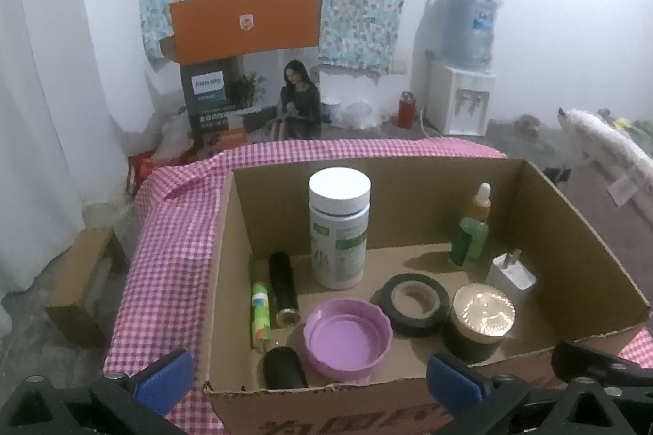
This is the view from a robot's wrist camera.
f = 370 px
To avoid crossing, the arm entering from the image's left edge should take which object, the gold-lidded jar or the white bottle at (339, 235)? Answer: the white bottle
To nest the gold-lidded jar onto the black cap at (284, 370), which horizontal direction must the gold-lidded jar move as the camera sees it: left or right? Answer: left
